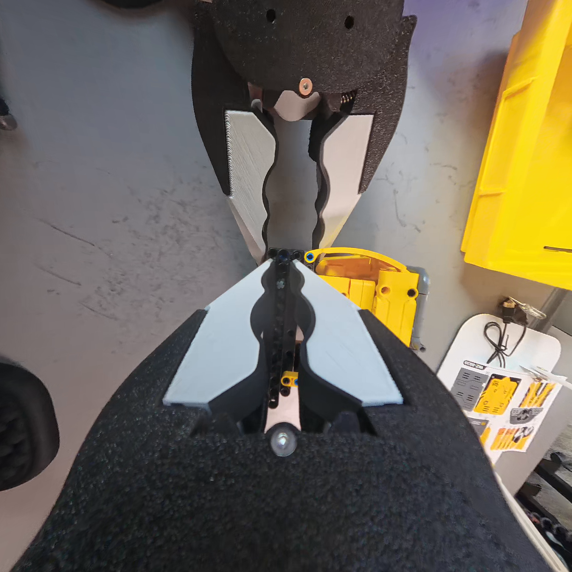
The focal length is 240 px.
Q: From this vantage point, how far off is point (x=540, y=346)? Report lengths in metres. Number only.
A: 0.307
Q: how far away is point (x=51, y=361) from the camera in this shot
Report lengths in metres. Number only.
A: 0.218
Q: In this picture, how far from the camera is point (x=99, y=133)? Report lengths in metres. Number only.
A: 0.184
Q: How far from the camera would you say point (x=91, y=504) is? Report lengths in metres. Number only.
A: 0.045
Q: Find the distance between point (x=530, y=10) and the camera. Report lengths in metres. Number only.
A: 0.178
